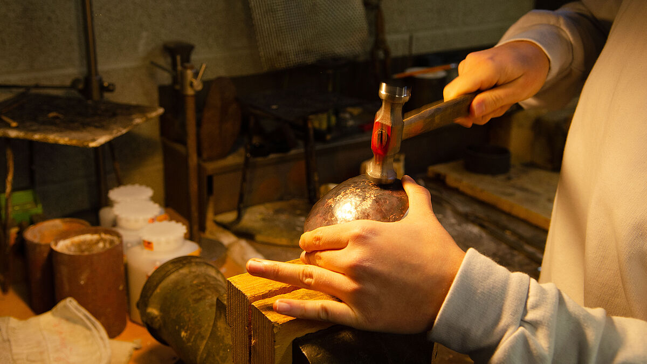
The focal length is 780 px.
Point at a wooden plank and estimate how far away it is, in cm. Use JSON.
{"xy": [506, 189], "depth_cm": 176.6}
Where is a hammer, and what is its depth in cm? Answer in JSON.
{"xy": [405, 128], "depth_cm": 81.4}
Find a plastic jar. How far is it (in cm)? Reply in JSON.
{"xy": [155, 256], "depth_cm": 113.4}
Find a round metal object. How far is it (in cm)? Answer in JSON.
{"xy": [359, 203], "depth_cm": 77.6}
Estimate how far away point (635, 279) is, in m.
0.83
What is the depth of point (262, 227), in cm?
154.5
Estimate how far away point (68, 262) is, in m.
1.08
